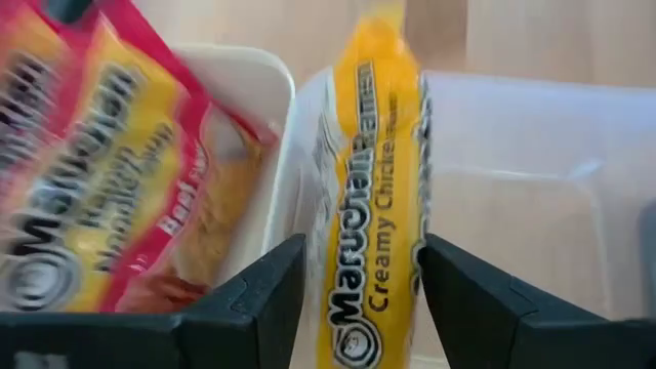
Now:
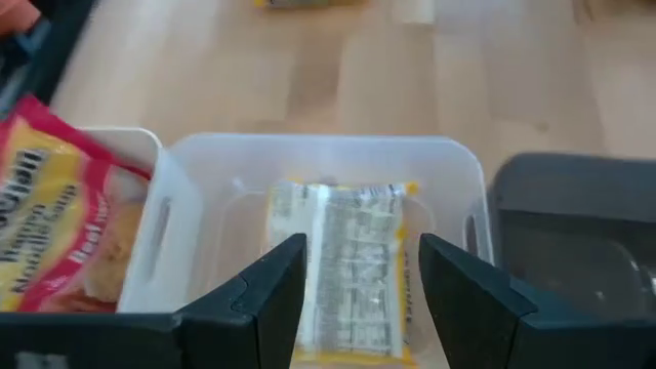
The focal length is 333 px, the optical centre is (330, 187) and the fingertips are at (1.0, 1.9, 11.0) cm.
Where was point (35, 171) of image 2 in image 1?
[126, 100]
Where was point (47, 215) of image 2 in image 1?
[135, 164]
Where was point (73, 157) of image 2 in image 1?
[168, 86]
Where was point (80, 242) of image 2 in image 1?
[172, 206]
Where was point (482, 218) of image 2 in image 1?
out of view
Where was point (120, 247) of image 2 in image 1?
[213, 216]
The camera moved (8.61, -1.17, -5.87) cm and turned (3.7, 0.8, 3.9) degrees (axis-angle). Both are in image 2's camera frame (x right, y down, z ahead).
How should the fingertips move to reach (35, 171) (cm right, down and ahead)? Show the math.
Match in image 1: (126, 100)
Lens distortion: small
With the camera's turn undone = (126, 100) rotated by (-3.7, -0.8, -3.9) degrees = (118, 136)
Disparity in x = 118 - 35 = 83 px
Pixels from centre = 118 - 330 = -212 px
Depth = (focal length * move right - pixels from centre * move ahead) / disparity = (333 * 8.61 - (-212) * (-5.87)) / 83 = (2867.13 - 1244.44) / 83 = 1622.69 / 83 = 19.6 cm
Right of the camera: about -17.7 cm
Down from the camera: about -1.0 cm
Offset = (right, down, depth) - fingertips = (-17.7, -1.0, 19.6) - (1.0, 1.9, 11.0) = (-18.7, -2.9, 8.6) cm
If I closed now, would that point be between the fingertips? no
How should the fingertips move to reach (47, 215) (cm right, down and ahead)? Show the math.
Match in image 1: (135, 164)
Lens distortion: small
With the camera's turn undone = (135, 164) rotated by (-3.7, -0.8, -3.9) degrees = (129, 199)
Disparity in x = 129 - 47 = 82 px
Pixels from centre = 129 - 330 = -201 px
Depth = (focal length * move right - pixels from centre * move ahead) / disparity = (333 * 8.61 - (-201) * (-5.87)) / 82 = (2867.13 - 1179.87) / 82 = 1687.26 / 82 = 20.6 cm
Right of the camera: about -17.8 cm
Down from the camera: about 1.7 cm
Offset = (right, down, depth) - fingertips = (-17.8, 1.7, 20.6) - (1.0, 1.9, 11.0) = (-18.8, -0.2, 9.6) cm
If I closed now, would that point be between the fingertips? no
